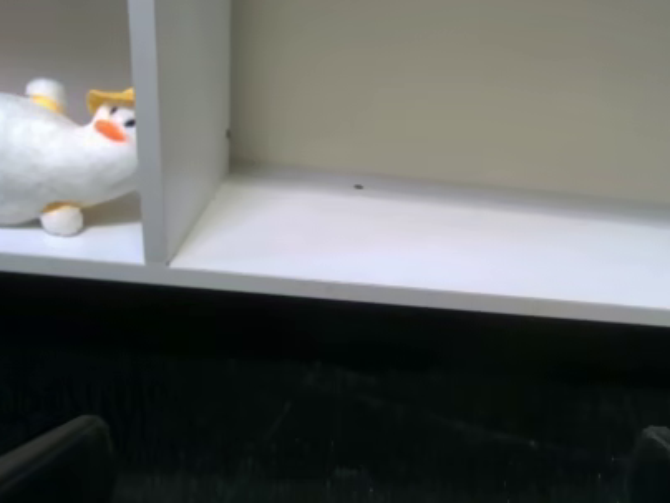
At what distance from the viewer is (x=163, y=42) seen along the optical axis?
0.269 meters

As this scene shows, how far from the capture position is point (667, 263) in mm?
366

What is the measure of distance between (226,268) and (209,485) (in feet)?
0.385

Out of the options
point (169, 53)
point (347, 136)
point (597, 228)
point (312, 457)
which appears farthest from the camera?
point (347, 136)

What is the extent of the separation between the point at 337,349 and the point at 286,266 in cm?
11.8

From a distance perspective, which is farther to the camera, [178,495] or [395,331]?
[395,331]

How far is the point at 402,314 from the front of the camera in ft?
1.509

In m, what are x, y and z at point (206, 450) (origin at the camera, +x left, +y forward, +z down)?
(0.073, 0.314, 0.114)

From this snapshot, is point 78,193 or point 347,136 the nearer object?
point 78,193

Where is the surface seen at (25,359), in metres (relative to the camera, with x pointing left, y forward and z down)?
(0.208, 0.378, 0.073)

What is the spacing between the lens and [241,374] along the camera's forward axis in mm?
377

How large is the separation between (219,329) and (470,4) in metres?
0.313

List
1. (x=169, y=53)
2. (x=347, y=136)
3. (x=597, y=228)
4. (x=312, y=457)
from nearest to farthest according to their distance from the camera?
(x=169, y=53), (x=312, y=457), (x=597, y=228), (x=347, y=136)

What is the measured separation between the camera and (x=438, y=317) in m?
0.461

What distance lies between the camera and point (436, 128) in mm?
454

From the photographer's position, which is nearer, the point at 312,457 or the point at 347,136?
the point at 312,457

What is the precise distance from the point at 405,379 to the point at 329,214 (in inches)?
5.09

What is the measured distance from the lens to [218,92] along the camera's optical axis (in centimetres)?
39.6

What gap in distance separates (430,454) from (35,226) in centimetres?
26.9

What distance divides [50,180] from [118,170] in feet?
0.116

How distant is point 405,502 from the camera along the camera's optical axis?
28.8 cm

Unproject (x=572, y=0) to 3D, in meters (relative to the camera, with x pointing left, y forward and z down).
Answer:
(-0.182, 0.406, -0.192)

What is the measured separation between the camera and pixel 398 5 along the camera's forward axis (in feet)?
1.353
